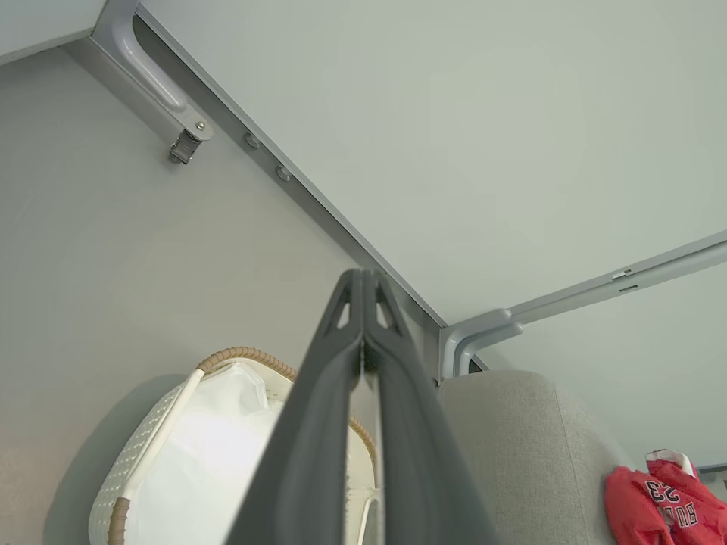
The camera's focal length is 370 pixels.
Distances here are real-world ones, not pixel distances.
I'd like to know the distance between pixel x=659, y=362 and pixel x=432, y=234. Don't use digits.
six hundred eighty-seven millimetres
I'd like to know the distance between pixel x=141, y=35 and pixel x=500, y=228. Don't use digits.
seven hundred fifty-two millimetres
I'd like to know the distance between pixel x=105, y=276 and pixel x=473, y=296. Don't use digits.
seven hundred twenty-seven millimetres
